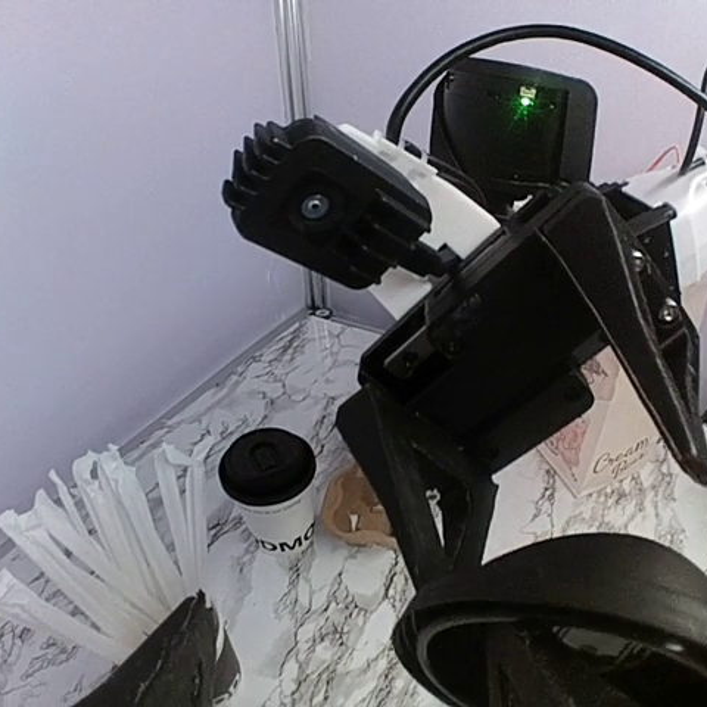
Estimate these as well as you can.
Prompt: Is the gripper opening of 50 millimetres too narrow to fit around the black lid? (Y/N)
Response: Y

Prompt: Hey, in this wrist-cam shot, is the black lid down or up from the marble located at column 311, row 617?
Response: up

